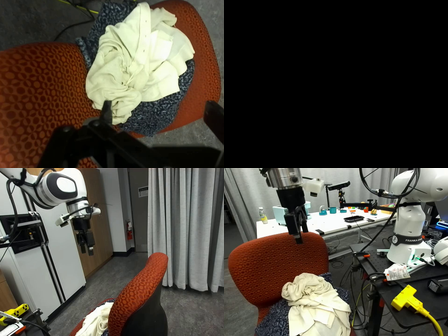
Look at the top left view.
Query: Depth to the shirt @ (124, 69), please. Use metres. Roughly is fine.
Result: 0.47 m
Query: Say the depth of the point at (81, 25). Use metres. Roughly is fine.
Result: 1.17 m
Query: Estimate the true distance between the shirt @ (124, 69) and the point at (24, 79). Use metres. Roughly is fine.
Result: 0.25 m
Query: What is the depth value of the point at (203, 77) in metres? Roughly is fine.
Result: 0.64 m
Query: what depth is the point at (20, 147) at
Use metres. Roughly is fine.
Result: 0.30 m
